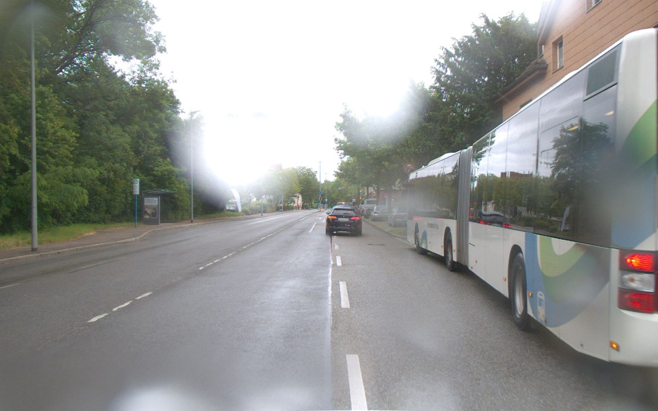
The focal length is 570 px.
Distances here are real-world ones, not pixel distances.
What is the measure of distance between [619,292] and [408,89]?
30.8m

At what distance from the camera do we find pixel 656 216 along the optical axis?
12.7 ft

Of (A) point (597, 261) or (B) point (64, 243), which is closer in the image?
(A) point (597, 261)

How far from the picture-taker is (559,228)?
5.52 m

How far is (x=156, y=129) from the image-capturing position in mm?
56872

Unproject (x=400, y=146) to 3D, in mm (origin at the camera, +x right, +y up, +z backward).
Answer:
(4436, 3518, -35212)

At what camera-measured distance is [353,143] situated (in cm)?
4542

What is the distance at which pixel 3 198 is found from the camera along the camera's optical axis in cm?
2553

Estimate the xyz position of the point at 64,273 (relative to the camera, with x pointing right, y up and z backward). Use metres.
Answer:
(-5.62, -1.39, -12.14)

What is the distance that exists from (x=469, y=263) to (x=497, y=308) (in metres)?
3.33

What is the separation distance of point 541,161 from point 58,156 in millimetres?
28434

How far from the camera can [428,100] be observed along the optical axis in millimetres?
29461

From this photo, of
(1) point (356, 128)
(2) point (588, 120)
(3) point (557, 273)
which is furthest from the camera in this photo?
(1) point (356, 128)

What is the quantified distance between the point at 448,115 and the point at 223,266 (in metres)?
18.0

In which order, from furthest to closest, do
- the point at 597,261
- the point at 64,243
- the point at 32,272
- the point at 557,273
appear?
the point at 64,243 → the point at 32,272 → the point at 557,273 → the point at 597,261

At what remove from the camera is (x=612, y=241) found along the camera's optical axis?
14.0 feet

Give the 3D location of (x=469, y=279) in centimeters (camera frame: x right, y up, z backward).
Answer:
(290, -147, -1168)

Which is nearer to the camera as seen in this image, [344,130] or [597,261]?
[597,261]

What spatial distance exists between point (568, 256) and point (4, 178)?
88.6ft

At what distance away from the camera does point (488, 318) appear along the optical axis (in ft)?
25.1

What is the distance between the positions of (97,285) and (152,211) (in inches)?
1581

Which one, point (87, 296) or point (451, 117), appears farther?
point (451, 117)

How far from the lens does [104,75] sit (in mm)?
37434
